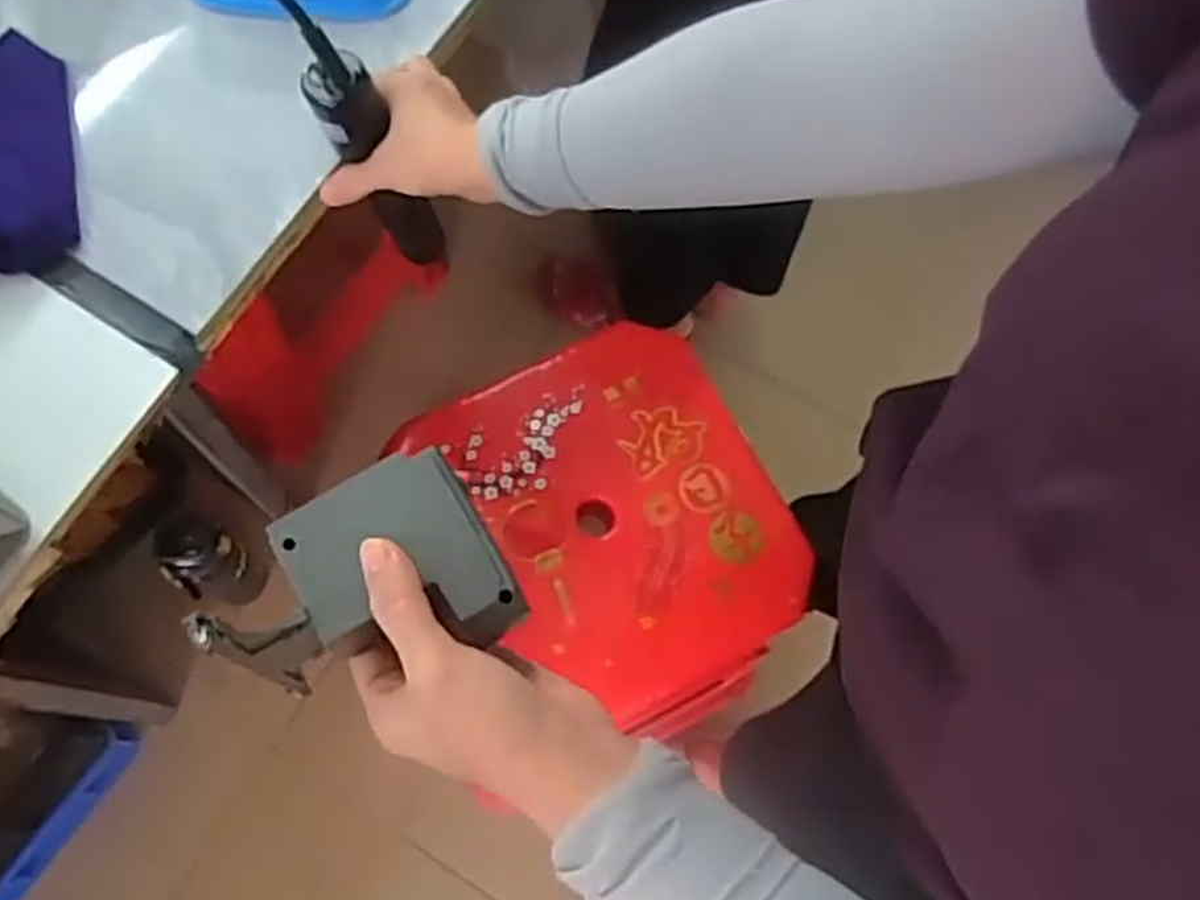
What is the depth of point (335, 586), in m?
0.338
